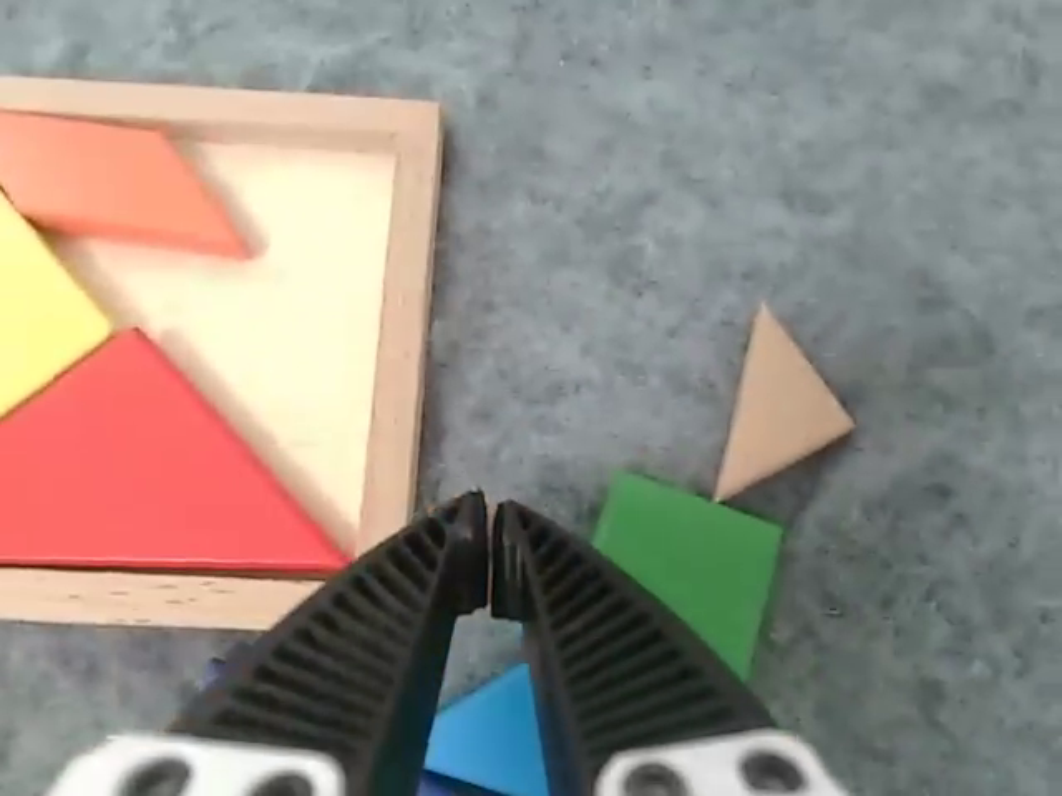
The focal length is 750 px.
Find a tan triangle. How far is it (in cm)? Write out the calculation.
Location: (779, 407)
Opposite edges: (735, 401), (853, 428)
Size in pixels = √((853 − 735)² + (428 − 401)²) = 121 px
Real size ≈ 2.5 cm
Distance from the camera = focal length × real size ÷ size in pixels = 750 × 2.5 ÷ 121 = 15.5 cm
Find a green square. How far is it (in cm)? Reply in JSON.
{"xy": [689, 556], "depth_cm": 14.9}
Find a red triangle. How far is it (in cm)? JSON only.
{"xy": [151, 473], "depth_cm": 15.0}
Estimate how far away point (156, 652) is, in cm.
14.9
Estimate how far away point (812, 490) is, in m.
0.161
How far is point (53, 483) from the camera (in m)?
0.148
